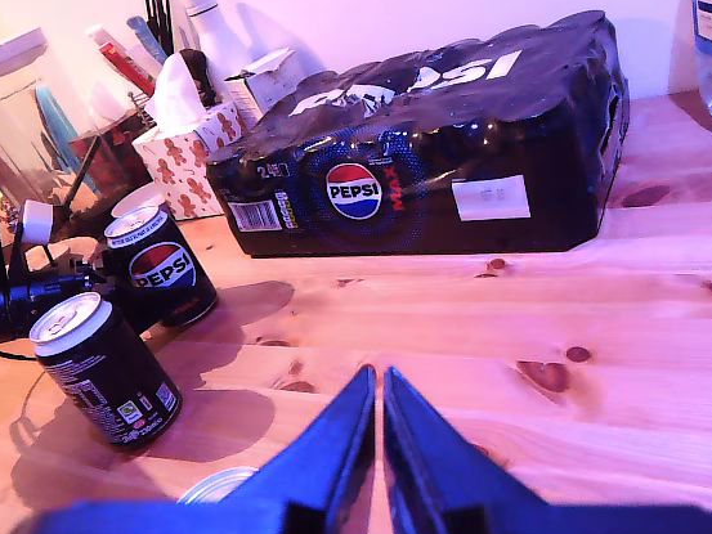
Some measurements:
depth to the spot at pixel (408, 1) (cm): 70
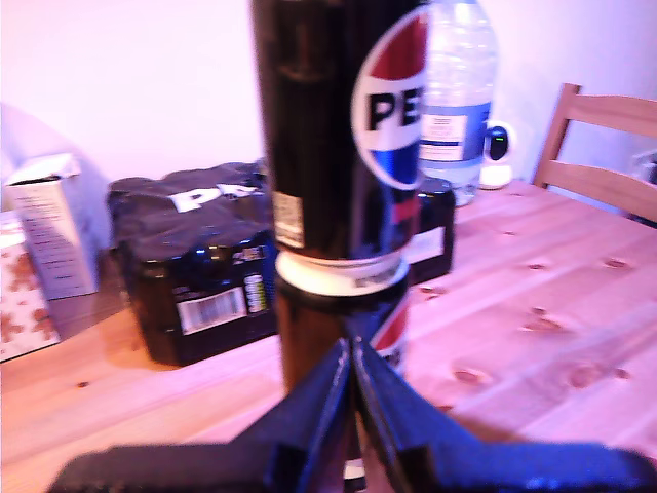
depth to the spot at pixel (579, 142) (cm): 115
